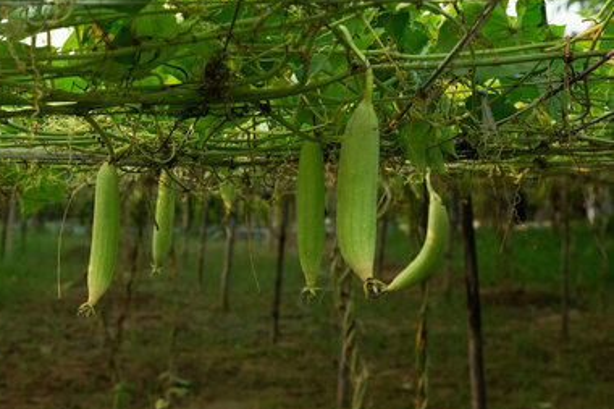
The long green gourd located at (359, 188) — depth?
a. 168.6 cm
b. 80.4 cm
a. 168.6 cm
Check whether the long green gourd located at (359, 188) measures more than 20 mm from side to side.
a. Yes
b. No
a. Yes
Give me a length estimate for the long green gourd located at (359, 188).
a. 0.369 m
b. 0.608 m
a. 0.369 m
